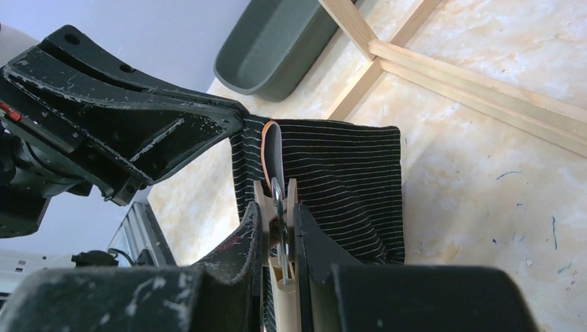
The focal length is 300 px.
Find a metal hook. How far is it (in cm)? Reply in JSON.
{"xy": [275, 188], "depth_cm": 15.4}
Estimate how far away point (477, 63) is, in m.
0.309
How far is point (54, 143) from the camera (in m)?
0.171
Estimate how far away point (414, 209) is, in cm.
29.7
